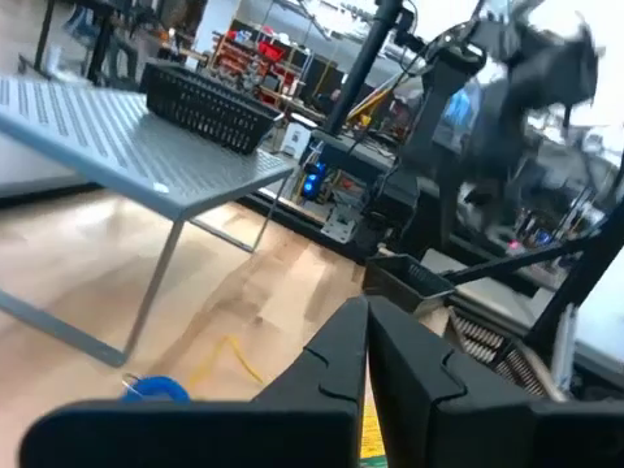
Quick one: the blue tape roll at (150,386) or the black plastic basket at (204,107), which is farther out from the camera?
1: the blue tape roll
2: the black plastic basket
2

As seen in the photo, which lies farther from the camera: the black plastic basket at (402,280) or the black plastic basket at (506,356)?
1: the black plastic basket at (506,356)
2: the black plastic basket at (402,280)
2

